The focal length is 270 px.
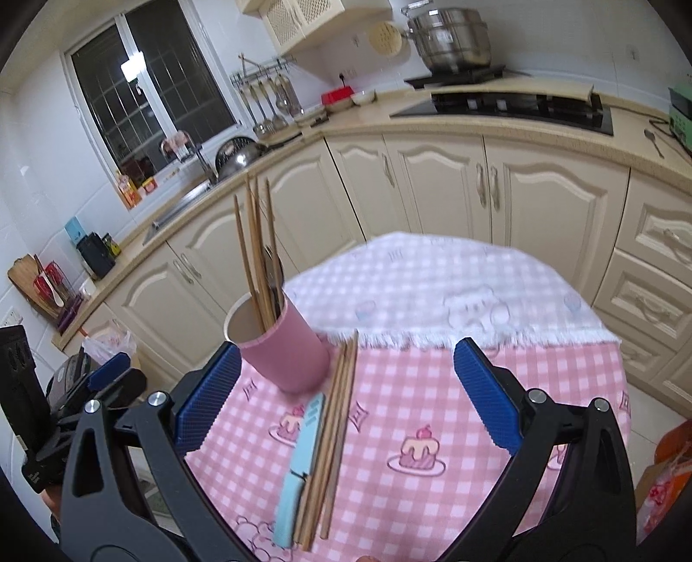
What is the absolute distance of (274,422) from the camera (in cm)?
27.5

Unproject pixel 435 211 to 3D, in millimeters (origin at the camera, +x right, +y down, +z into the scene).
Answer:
(326, -206, 951)

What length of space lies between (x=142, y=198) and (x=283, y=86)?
1.164m

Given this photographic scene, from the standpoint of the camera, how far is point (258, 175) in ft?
3.561

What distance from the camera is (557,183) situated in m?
0.485

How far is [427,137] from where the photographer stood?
2.441 ft

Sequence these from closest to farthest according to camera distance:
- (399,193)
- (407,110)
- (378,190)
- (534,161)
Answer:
(534,161)
(407,110)
(399,193)
(378,190)

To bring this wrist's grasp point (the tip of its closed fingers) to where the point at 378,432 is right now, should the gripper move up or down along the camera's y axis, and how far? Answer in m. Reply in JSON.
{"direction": "down", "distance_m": 0.132}

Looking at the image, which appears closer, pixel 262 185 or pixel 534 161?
pixel 534 161

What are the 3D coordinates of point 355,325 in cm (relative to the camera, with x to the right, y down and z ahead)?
(0.9, 7.8, 34.7)

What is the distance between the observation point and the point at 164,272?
3.151 feet

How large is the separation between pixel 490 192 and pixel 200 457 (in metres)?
0.893

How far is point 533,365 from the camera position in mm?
215

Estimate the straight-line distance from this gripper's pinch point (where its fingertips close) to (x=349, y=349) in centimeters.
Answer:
19.9

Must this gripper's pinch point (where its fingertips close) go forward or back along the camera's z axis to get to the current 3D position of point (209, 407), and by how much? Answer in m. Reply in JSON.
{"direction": "back", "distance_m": 0.054}

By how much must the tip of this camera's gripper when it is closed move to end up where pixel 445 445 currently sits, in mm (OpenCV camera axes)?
(90, 132, 68)

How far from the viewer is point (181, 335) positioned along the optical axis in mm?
1096

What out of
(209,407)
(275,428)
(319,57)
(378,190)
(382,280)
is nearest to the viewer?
(209,407)

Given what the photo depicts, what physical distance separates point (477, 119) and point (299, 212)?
913 mm

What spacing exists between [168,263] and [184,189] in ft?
2.175

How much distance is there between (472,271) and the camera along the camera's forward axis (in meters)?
0.339

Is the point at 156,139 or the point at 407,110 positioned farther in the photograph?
the point at 156,139

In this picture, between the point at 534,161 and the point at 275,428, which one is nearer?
the point at 275,428

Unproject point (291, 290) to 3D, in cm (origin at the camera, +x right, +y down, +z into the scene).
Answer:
(-9.8, 4.2, 45.4)

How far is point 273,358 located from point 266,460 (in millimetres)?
133

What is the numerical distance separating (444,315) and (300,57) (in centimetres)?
193.2

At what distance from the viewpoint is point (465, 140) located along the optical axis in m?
0.641
